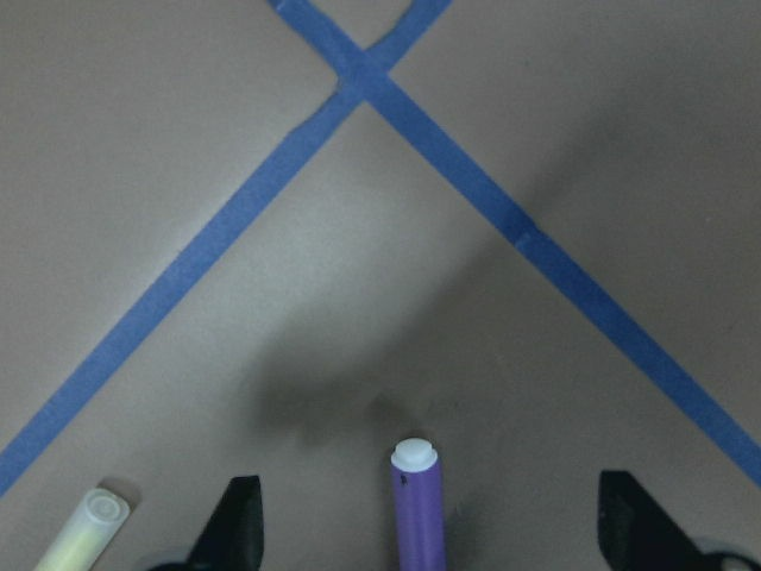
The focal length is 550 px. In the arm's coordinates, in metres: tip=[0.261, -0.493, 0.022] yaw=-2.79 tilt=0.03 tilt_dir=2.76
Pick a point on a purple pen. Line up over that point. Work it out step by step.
Purple pen: pixel (417, 504)
Spot straight below the gripper: (422, 461)
Offset right in the picture ≈ -0.001 m
Offset up in the picture ≈ -0.015 m
Picture right, in the arm's axes = (cos(yaw), sin(yaw)) = (cos(-2.79), sin(-2.79)) = (-0.939, -0.344)
Picture up, in the arm's axes = (-sin(yaw), cos(yaw)) = (0.344, -0.939)
Move = offset right × picture right + offset up × picture up = -0.001 × (-0.939, -0.344) + (-0.015) × (0.344, -0.939) = (-0.004, 0.014) m
Target = tip + move = (0.261, -0.493) + (-0.004, 0.014) = (0.257, -0.479) m
Distance to move = √((-0.004)² + 0.014²) = 0.015 m
Already lined up (within 0.02 m)? 0.015 < 0.02, so yes
